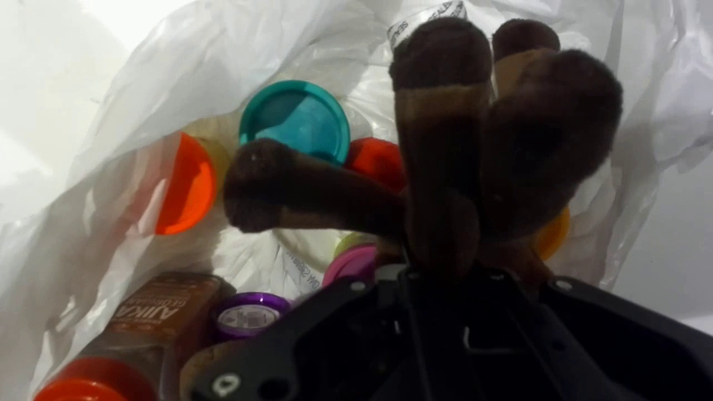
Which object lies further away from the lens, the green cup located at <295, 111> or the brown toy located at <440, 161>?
The green cup.
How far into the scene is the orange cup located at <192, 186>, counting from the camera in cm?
19.1 cm.
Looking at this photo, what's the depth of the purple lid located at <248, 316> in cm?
24.1 cm.
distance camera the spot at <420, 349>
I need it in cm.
8.7 cm.
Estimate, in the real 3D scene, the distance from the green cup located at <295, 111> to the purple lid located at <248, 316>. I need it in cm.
12.7 cm.
